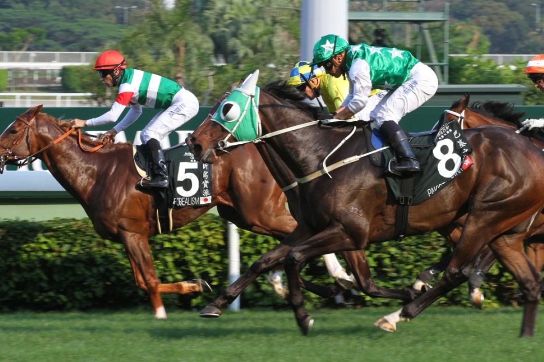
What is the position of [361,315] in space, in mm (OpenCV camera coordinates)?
(688, 1032, 12172)

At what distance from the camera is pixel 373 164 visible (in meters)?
9.73

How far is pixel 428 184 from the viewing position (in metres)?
9.80

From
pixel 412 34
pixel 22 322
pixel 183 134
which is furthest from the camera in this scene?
pixel 412 34

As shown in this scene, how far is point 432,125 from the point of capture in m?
16.9

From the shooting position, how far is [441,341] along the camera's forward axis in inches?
381

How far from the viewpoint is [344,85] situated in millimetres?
12750

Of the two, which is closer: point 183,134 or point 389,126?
point 389,126

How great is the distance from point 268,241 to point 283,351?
4.34 m

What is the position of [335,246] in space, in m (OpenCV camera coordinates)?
(0.38, 0.39, 9.47)

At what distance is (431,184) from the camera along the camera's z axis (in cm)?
981

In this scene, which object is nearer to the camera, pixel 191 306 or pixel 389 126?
pixel 389 126

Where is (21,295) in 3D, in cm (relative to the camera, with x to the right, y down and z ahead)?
(-210, 96, 1333)

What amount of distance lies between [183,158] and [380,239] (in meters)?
2.70

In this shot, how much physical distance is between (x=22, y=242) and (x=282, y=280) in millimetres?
2199

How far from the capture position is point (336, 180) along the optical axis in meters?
9.60

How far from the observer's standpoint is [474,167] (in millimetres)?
9906

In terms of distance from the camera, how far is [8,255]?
13259mm

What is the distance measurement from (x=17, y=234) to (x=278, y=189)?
2.27 meters

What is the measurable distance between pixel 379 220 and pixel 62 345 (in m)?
2.10

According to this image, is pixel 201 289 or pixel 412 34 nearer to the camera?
pixel 201 289

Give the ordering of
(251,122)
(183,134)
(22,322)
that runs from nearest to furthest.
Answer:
(251,122), (22,322), (183,134)

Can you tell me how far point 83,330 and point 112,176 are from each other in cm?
186
